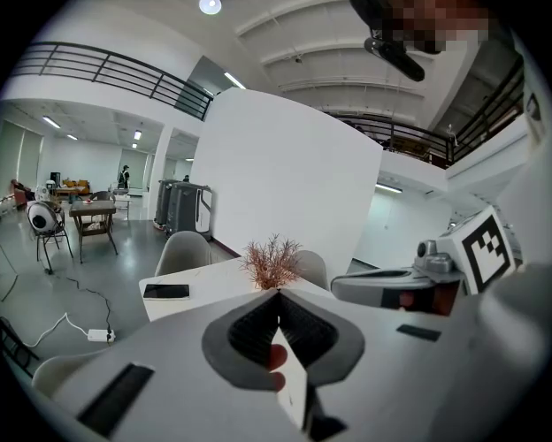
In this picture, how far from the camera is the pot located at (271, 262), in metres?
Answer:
0.442 metres.
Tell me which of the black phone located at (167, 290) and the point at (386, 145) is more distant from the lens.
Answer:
The point at (386, 145).
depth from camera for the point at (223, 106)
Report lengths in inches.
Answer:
99.2 inches.
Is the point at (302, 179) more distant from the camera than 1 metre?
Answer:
Yep.
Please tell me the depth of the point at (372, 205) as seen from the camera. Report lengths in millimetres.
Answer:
3373 millimetres.
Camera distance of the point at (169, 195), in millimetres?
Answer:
2206 millimetres.
